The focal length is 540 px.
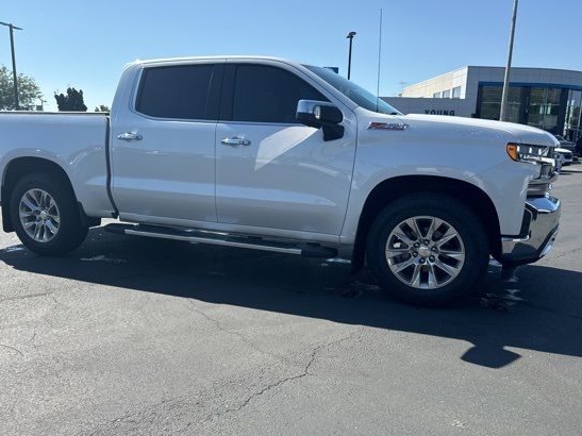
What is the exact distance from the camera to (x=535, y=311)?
476 cm

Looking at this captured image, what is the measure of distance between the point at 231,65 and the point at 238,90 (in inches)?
11.6

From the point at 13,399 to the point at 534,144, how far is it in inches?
161

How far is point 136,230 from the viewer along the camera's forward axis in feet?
18.4

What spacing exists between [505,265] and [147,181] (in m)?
3.50

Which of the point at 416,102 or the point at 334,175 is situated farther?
the point at 416,102

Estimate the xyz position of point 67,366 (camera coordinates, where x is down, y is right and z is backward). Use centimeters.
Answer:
(95, -143, -346)

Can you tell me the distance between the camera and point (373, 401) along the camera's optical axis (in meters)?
3.09

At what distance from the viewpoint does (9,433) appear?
2695 mm

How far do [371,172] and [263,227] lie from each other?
1197 millimetres

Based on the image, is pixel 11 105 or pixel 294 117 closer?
pixel 294 117

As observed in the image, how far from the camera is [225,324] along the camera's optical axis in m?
4.25

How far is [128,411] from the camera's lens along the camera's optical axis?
2.93 m

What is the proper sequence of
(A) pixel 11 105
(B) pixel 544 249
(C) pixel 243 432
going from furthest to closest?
(A) pixel 11 105, (B) pixel 544 249, (C) pixel 243 432

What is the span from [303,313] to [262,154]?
1.50 m

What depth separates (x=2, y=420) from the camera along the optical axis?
2.81 metres

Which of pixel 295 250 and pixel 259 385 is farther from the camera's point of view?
pixel 295 250

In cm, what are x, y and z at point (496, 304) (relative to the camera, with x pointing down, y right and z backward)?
(78, 186, -490)

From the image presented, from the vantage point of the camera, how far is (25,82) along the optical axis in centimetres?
6219

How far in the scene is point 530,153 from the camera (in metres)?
4.34

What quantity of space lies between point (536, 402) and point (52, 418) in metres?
2.69

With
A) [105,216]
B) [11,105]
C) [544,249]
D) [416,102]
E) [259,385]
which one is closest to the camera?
[259,385]

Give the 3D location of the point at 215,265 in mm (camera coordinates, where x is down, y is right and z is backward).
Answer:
(531, -847, -6090)
